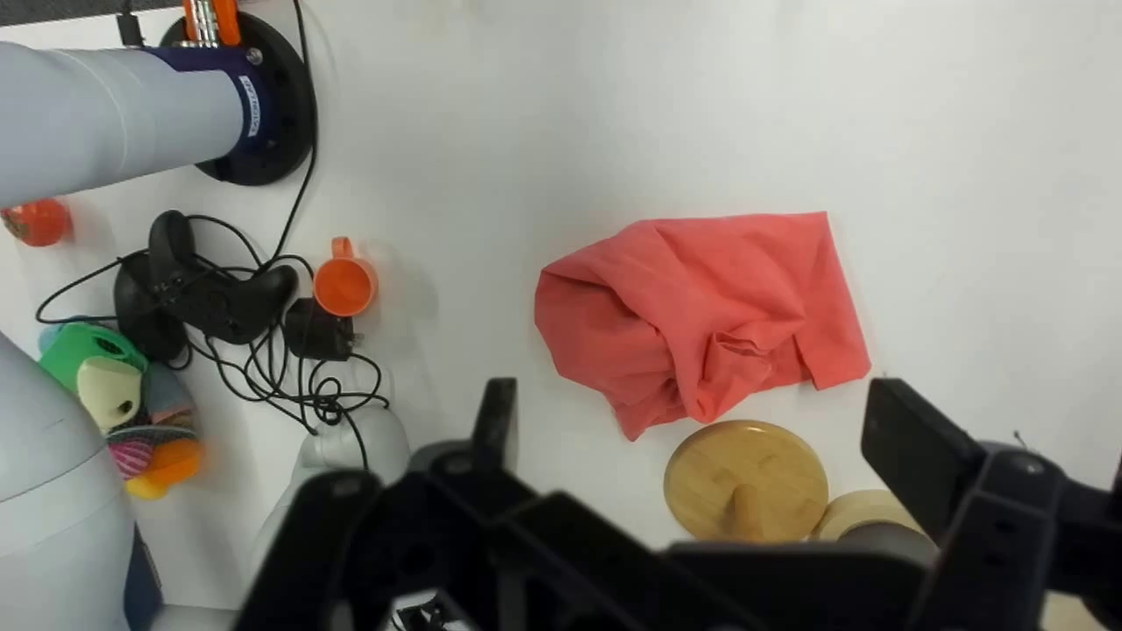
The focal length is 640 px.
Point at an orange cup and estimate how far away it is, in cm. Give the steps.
Location: (344, 287)
Edges: (320, 265), (376, 295)
Size in the image = sqrt((376 - 320)^2 + (295 - 265)^2) = 64 px
Actual size ≈ 6.0 cm
Distance = focal length * actual size / size in the image = 640 * 6.0 / 64 = 60.0 cm
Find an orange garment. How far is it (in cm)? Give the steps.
Location: (693, 297)
Edges: (552, 357), (842, 273)
Size in the image = sqrt((842 - 552)^2 + (357 - 273)^2) = 302 px
Actual size ≈ 26.5 cm
Distance = focal length * actual size / size in the image = 640 * 26.5 / 302 = 56.2 cm
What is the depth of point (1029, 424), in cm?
60.5
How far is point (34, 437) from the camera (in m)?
0.389
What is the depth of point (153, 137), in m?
0.468
